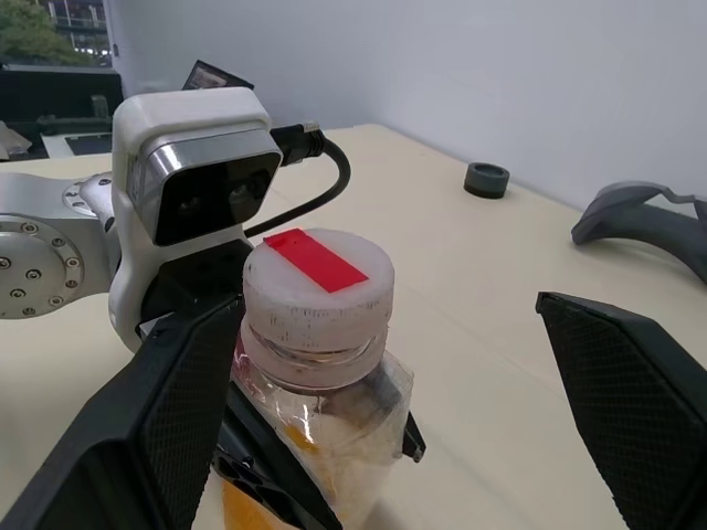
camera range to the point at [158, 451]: 0.060 m.
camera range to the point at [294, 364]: 0.112 m.
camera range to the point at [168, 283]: 0.160 m.
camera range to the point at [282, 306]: 0.105 m.
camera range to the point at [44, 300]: 0.201 m.
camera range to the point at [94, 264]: 0.207 m.
